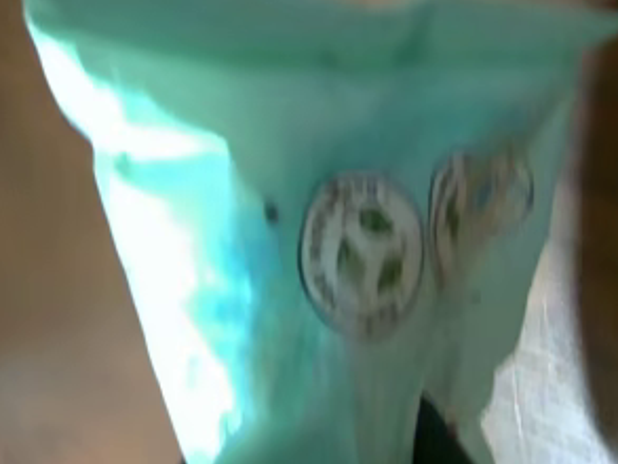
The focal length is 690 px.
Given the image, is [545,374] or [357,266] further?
[545,374]

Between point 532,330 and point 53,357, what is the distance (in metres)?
0.29

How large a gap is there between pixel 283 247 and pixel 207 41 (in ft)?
0.08

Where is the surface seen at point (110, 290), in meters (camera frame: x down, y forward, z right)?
(0.024, 0.292, -0.084)

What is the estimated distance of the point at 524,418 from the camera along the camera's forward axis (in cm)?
15.7

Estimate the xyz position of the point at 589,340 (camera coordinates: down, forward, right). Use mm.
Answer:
(22, 140, 57)

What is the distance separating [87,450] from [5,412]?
0.13 meters

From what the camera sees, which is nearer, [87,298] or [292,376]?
[292,376]

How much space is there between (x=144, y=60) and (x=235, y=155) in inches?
0.60

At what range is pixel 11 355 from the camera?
16.38 inches

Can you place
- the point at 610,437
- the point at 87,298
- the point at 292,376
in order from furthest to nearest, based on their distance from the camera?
the point at 87,298 > the point at 610,437 > the point at 292,376

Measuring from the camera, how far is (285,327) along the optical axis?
2.71 inches

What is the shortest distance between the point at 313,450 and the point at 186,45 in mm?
45

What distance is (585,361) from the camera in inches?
5.60

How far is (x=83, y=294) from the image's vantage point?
314mm

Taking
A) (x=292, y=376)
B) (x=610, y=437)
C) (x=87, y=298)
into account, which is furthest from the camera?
(x=87, y=298)

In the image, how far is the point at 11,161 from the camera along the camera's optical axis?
1.091 feet

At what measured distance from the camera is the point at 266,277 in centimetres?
6.9

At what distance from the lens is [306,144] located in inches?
2.79

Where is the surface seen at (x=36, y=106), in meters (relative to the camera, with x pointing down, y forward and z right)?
(-0.055, 0.296, -0.119)

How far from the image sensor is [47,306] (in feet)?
1.15

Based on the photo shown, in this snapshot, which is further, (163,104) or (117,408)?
(117,408)

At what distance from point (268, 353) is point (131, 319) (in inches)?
9.04
